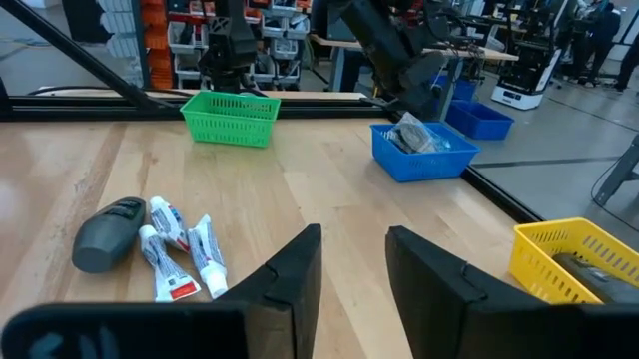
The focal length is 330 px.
Estimate the left/right move needed to align the gripper with the green tray at pixel column 230, row 119.
A) 0.154 meters left B) 0.154 meters right
A)
In 3D, how far are the fingertips from the tube at pixel column 203, row 240?
A) 0.249 meters B) 0.129 meters C) 0.035 meters D) 0.067 meters
A)
In the approach direction, what's the distance between the fingertips and the green tray at pixel column 230, row 119?
A) 0.415 meters B) 0.253 meters
A)
